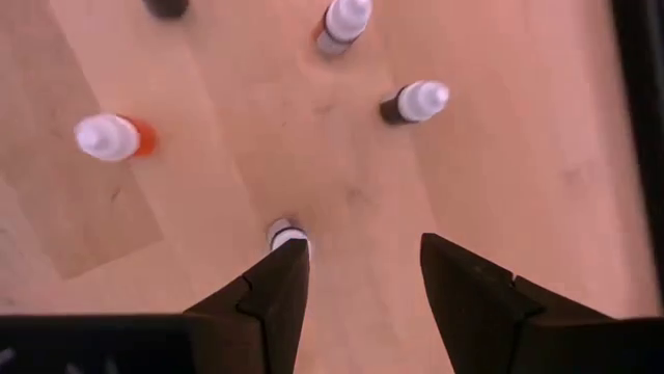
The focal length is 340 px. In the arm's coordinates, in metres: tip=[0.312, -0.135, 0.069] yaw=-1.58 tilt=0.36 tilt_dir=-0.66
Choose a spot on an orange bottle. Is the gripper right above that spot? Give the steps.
Orange bottle: pixel (109, 137)
Where the gripper would land: (322, 214)
Offset right in the picture ≈ -0.084 m
Offset up in the picture ≈ 0.035 m
Picture right, in the arm's axes = (cos(yaw), sin(yaw)) = (cos(-1.58), sin(-1.58)) = (-0.009, -1.000)
Picture up, in the arm's axes = (-sin(yaw), cos(yaw)) = (1.000, -0.009)
Move = offset right · picture right + offset up · picture up = -0.084 · (-0.009, -1.000) + 0.035 · (1.000, -0.009) = (0.036, 0.084) m
Target = tip + move = (0.312, -0.135) + (0.036, 0.084) = (0.348, -0.051) m
Distance to move = √(0.036² + 0.084²) = 0.091 m
Lined up (within 0.02 m)? 0.091 ≥ 0.02, so no
